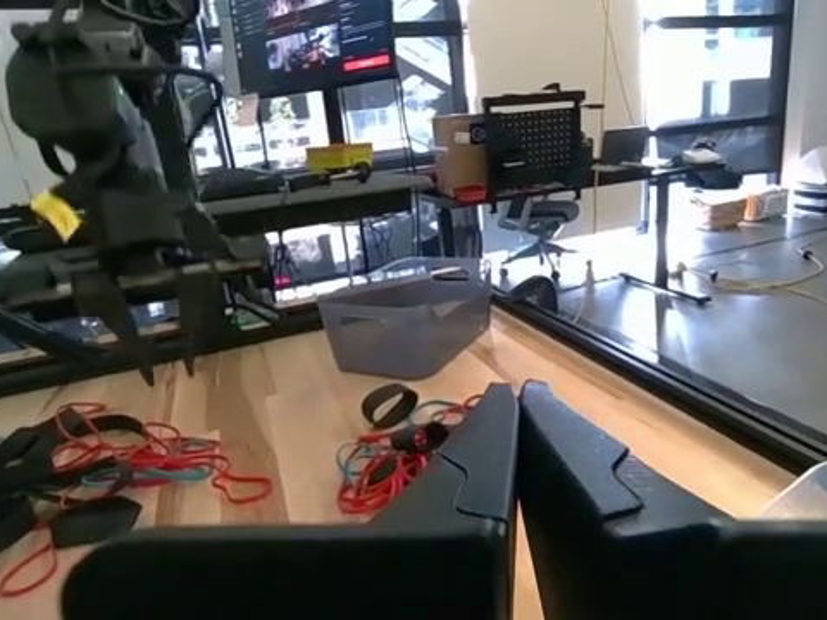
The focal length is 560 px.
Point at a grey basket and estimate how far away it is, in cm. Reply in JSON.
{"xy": [405, 319], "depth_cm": 54.9}
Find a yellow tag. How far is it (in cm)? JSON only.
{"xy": [52, 209], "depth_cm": 36.6}
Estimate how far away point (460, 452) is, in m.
0.074
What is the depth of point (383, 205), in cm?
111.3
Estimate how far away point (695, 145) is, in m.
4.485
